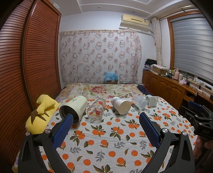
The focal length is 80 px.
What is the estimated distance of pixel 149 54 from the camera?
2.101 meters

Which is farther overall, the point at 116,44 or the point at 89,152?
the point at 116,44

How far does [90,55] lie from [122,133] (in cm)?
212.8

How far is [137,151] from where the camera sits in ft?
0.605

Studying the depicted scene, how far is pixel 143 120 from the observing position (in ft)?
0.312

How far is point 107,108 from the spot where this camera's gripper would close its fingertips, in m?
0.292

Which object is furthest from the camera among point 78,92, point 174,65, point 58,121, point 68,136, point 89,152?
point 174,65

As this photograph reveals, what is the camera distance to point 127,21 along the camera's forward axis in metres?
1.544

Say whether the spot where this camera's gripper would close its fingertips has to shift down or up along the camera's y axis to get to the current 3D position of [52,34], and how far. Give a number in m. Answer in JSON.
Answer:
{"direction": "up", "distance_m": 0.867}

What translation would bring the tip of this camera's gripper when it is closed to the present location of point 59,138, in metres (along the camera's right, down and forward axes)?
(-0.049, 0.015, -0.065)

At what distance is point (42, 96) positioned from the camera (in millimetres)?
517

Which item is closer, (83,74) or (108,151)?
(108,151)

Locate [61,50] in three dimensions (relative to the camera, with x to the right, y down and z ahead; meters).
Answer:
(-1.251, -1.142, 1.846)

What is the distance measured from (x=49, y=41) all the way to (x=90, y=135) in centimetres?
125.8

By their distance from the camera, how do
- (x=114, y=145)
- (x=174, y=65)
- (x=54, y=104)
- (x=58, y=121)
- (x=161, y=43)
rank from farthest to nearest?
(x=161, y=43)
(x=174, y=65)
(x=54, y=104)
(x=58, y=121)
(x=114, y=145)

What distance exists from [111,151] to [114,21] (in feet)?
8.596

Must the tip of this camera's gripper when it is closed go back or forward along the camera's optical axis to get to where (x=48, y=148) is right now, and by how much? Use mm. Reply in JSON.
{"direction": "back", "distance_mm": 90}

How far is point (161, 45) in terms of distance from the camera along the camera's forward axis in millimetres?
1658

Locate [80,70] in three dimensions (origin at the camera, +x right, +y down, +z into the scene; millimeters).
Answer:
(-707, -547, 2148)

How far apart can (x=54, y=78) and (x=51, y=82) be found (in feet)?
0.357

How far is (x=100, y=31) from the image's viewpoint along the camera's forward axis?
5.895 feet

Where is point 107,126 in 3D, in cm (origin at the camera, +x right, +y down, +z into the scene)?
(0.4, 14.0, 29.7)

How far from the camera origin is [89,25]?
170.1cm

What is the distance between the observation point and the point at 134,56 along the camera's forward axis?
2.093 metres

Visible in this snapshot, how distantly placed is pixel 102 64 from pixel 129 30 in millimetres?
1297

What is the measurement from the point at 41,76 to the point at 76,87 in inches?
26.99

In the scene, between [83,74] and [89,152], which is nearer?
[89,152]
